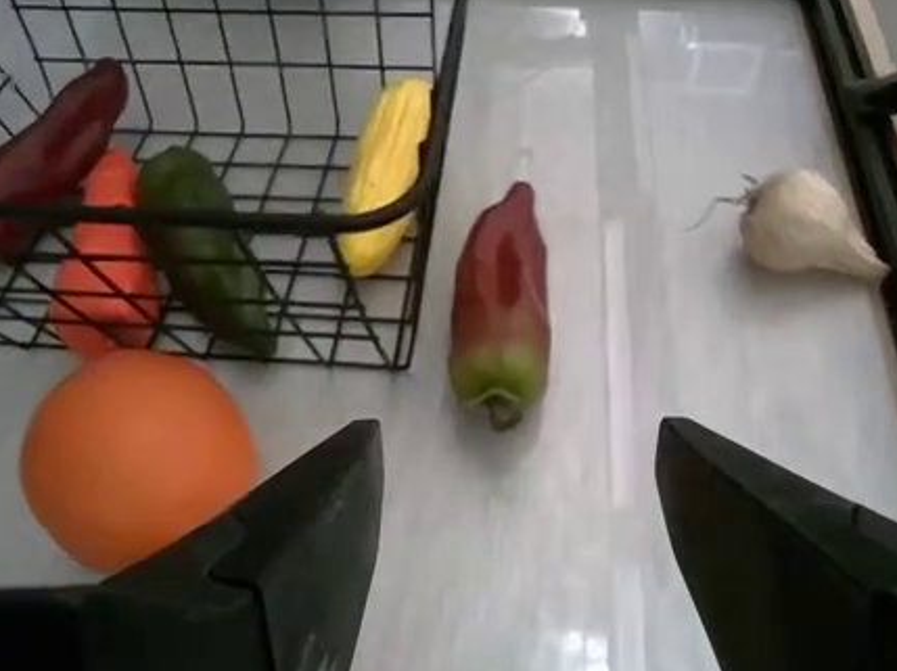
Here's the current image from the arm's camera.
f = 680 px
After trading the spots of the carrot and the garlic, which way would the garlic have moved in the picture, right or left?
left
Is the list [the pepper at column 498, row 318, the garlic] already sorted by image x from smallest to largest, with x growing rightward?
yes
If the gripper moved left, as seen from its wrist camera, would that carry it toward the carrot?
yes
